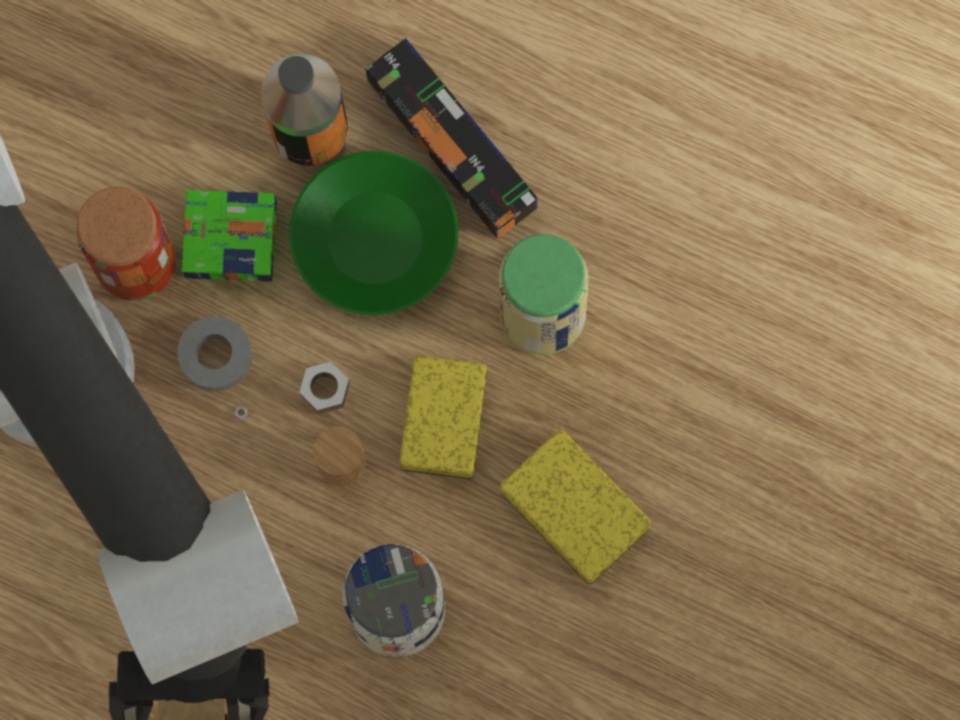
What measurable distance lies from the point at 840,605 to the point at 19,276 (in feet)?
2.799

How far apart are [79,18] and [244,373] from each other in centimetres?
36.7

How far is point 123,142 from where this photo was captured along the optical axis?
2.794 m

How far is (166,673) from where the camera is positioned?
225.2 cm

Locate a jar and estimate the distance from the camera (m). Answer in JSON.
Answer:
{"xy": [543, 294], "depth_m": 2.603}

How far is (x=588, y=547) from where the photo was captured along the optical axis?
8.779 feet

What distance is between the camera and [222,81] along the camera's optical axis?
280.5 cm

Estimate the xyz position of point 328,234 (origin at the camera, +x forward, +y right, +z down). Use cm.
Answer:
(276.9, -13.5, -11.2)

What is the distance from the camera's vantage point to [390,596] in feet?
8.460

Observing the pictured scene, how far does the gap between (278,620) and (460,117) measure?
2.162ft

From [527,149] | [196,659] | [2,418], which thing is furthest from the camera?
[527,149]

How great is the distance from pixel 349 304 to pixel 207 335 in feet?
0.419

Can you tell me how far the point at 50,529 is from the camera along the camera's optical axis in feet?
8.925

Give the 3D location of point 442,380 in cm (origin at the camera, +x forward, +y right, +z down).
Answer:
(271.3, -3.3, 1.8)

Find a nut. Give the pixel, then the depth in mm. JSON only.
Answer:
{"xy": [320, 373], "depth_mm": 2729}

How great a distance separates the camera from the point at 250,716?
2444 millimetres

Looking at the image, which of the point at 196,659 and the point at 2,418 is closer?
the point at 196,659

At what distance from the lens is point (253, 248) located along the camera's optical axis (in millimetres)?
2743
